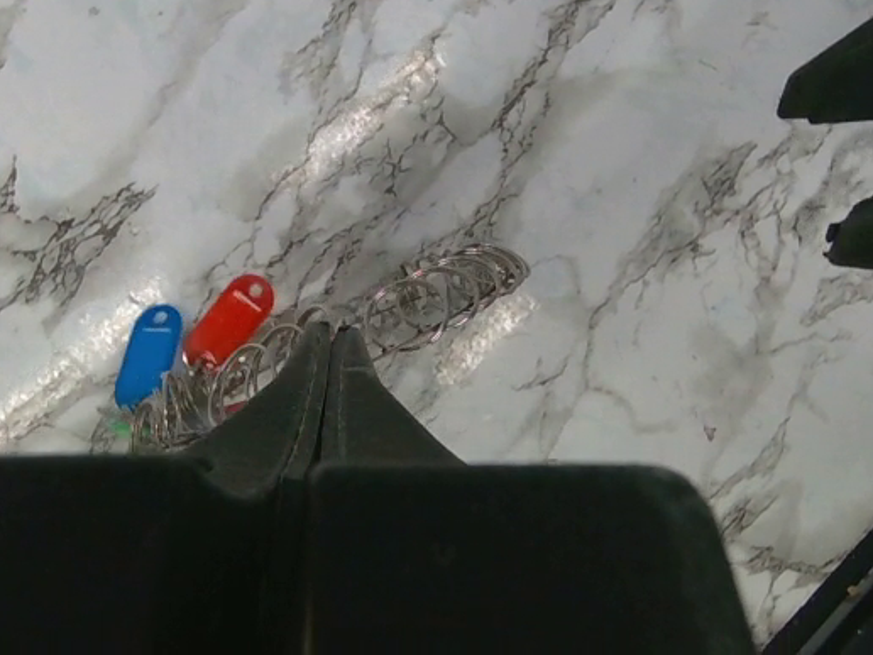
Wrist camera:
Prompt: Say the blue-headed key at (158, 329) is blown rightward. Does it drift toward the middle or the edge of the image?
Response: the middle

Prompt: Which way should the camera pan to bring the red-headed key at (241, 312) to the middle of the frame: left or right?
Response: left

